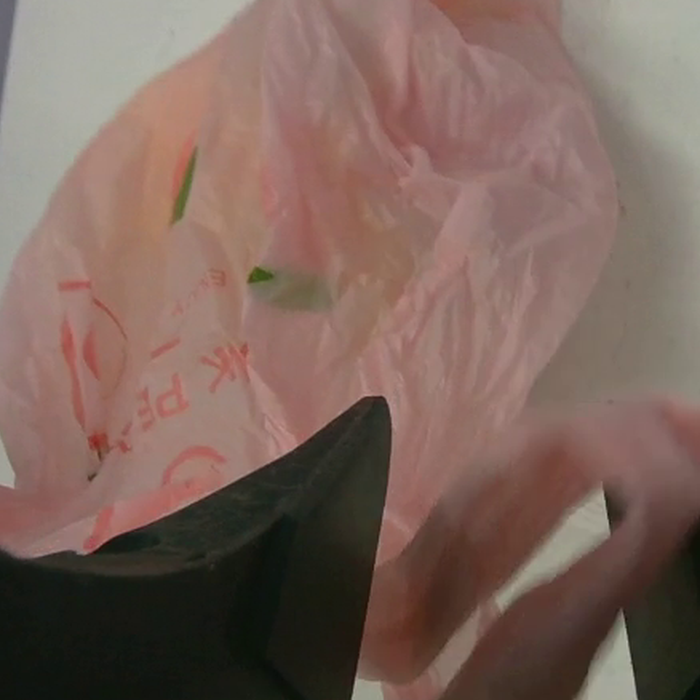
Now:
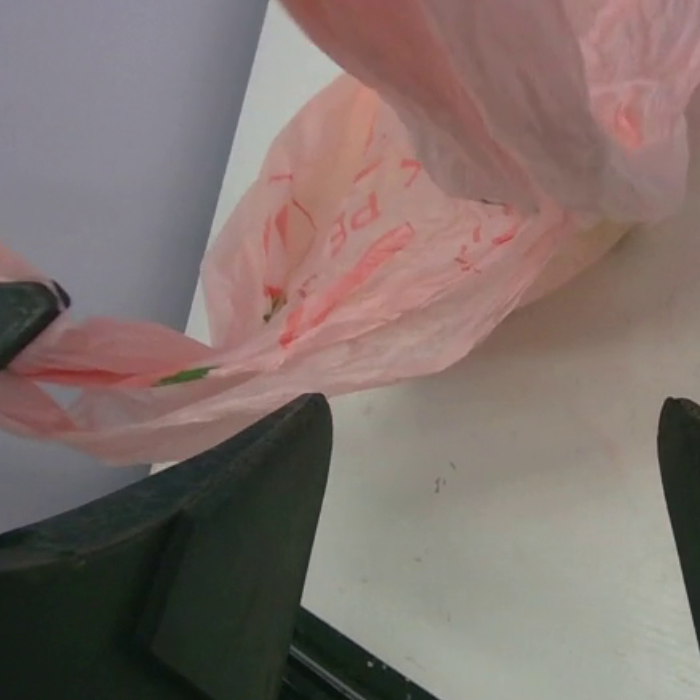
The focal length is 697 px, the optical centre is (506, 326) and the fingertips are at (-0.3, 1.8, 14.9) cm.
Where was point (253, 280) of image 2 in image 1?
[58, 398]
